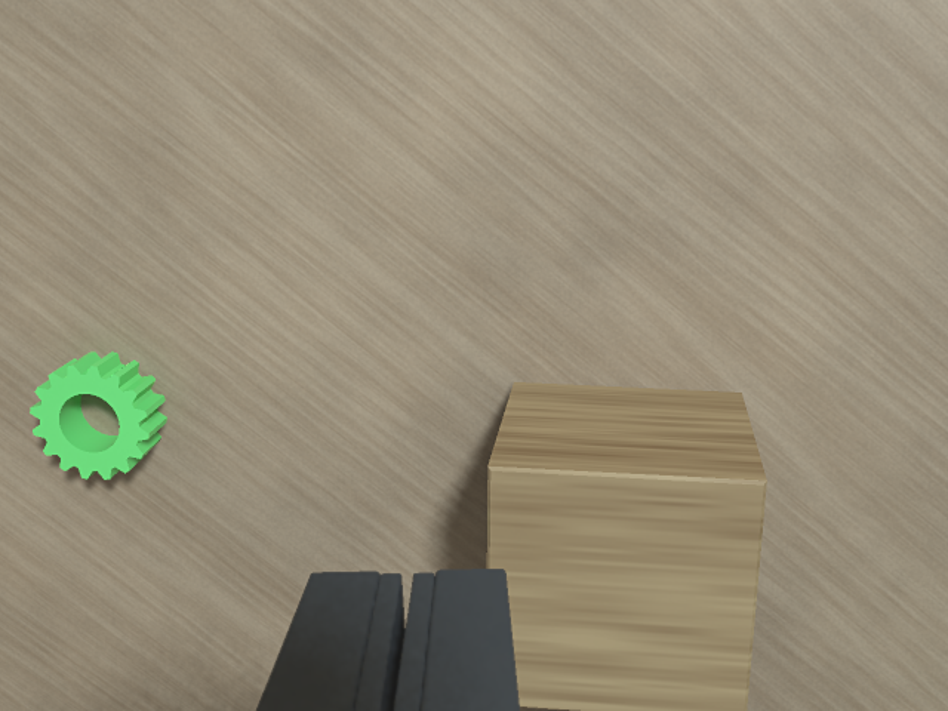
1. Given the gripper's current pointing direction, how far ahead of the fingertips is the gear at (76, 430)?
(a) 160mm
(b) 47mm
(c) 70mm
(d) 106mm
(a) 160mm
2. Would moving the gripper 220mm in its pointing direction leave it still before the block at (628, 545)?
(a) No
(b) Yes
(a) No
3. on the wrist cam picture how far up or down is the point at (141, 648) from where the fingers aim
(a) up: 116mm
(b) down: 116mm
(b) down: 116mm
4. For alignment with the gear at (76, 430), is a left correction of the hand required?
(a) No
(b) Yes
(b) Yes
